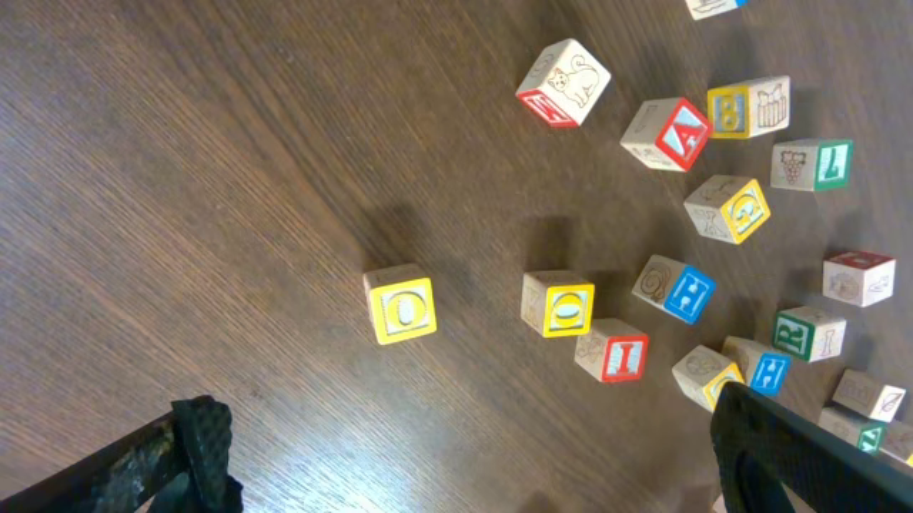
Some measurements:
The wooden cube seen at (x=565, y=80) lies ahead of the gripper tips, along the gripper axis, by 17.3 centimeters.
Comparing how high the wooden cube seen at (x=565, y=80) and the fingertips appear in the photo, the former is higher.
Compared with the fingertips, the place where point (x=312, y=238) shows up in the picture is higher.
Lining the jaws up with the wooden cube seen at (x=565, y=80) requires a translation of 5.4 centimeters to the right and 5.0 centimeters up.
